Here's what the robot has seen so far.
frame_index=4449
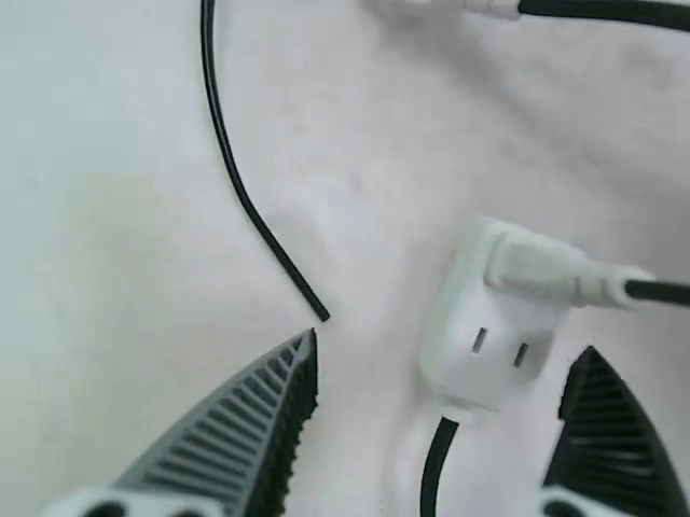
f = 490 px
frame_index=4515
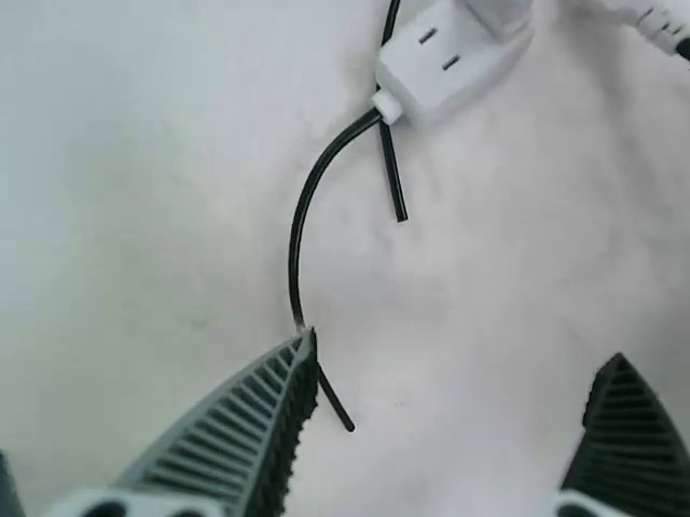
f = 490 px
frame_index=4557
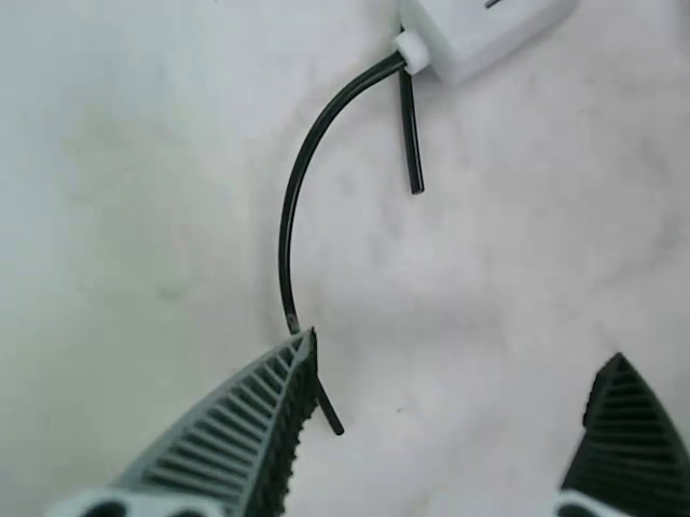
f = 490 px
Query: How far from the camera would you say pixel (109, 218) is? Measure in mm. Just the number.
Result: 172
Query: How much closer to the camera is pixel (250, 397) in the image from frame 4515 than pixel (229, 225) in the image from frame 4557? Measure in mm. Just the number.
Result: 66
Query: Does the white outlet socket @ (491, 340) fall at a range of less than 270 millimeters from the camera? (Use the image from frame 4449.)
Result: Yes.
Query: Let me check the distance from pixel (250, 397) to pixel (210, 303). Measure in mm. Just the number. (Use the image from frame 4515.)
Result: 103
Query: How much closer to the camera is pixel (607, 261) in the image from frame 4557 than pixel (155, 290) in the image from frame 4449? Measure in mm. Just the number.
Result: 37
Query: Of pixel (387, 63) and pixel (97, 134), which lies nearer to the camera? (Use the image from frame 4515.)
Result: pixel (387, 63)
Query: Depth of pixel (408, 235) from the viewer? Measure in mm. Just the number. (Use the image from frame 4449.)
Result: 152
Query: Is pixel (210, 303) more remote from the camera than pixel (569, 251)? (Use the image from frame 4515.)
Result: Yes.
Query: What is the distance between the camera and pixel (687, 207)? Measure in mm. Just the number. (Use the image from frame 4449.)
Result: 132
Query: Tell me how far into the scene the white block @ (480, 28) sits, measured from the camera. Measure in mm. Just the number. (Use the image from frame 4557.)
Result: 128
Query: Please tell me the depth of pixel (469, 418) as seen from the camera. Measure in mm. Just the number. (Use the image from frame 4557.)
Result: 146
